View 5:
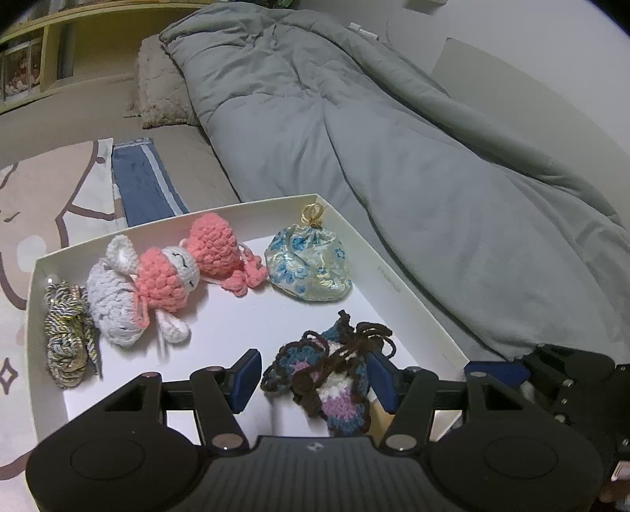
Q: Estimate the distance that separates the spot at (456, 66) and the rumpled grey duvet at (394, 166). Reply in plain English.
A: The actual distance between the spot at (456, 66) and the rumpled grey duvet at (394, 166) is close to 604 millimetres.
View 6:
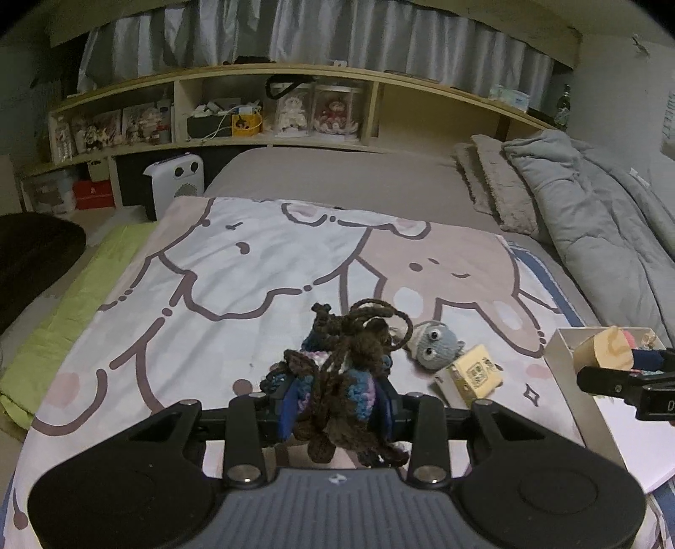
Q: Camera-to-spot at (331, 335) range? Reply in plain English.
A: Seen from the camera, the spot at (331, 335) lies at a depth of 150 millimetres.
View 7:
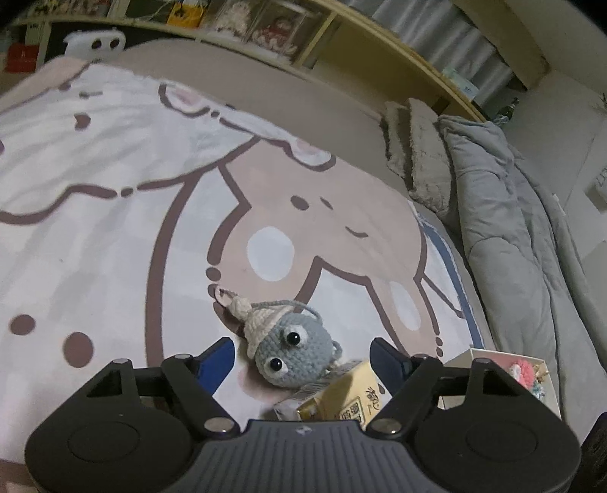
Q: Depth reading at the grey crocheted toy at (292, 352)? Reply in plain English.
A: From the lens, the grey crocheted toy at (292, 352) is about 159 millimetres away.
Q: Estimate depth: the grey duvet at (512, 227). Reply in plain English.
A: Relative to the camera, the grey duvet at (512, 227) sits at a depth of 537 millimetres.
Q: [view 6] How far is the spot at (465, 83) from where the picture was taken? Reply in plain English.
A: Along the camera's viewing axis, the spot at (465, 83) is 1065 millimetres out.
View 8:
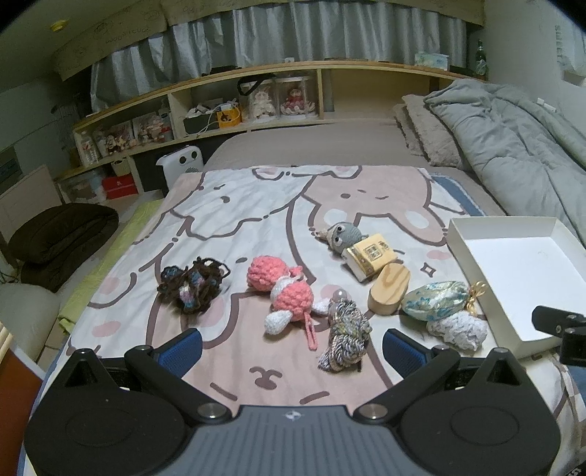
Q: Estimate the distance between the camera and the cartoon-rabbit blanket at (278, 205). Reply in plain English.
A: By my estimate, the cartoon-rabbit blanket at (278, 205) is 586 millimetres from the camera.
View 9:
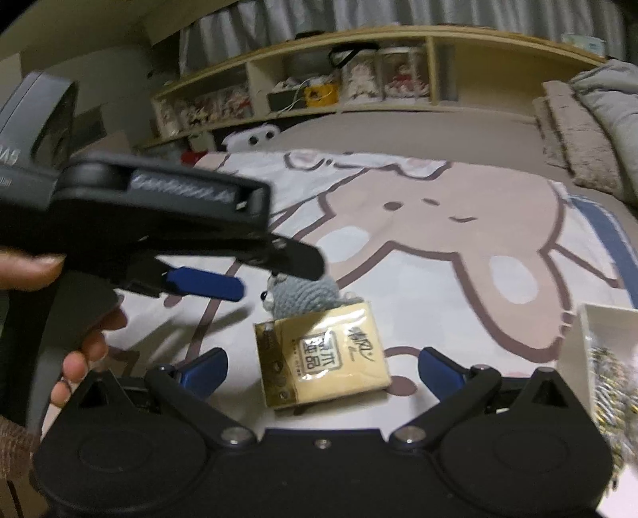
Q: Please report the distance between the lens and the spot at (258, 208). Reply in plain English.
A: From the lens, the spot at (258, 208) is about 92 millimetres away.
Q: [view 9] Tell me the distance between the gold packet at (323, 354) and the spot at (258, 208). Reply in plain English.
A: The distance from the gold packet at (323, 354) to the spot at (258, 208) is 101 millimetres.
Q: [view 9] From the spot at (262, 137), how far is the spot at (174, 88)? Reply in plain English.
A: The distance from the spot at (262, 137) to the spot at (174, 88) is 686 millimetres.
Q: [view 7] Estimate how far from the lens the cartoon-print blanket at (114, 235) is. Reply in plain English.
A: The camera depth at the cartoon-print blanket at (114, 235) is 173 millimetres.
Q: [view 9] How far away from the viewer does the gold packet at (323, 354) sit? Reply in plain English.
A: The gold packet at (323, 354) appears at a camera distance of 165 millimetres.
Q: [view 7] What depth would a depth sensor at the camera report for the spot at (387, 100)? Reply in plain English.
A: From where the picture was taken, the spot at (387, 100) is about 1008 millimetres away.
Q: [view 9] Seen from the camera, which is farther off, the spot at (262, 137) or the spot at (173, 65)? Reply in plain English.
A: Of the spot at (262, 137) and the spot at (173, 65), the more distant from the viewpoint is the spot at (173, 65).
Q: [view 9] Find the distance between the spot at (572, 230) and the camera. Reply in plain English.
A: The range from the camera to the spot at (572, 230) is 248 millimetres.
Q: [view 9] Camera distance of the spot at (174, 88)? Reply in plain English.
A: The spot at (174, 88) sits 1129 millimetres from the camera.
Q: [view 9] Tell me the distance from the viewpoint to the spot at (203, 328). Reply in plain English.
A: By my estimate, the spot at (203, 328) is 226 millimetres from the camera.
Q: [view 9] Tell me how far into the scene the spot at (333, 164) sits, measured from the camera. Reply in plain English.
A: The photo places the spot at (333, 164) at a depth of 478 millimetres.
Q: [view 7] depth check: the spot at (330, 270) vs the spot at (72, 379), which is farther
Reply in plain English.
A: Between the spot at (330, 270) and the spot at (72, 379), the more distant from the lens is the spot at (330, 270).
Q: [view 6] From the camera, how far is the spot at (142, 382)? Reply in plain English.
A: The distance from the camera to the spot at (142, 382) is 263 millimetres.
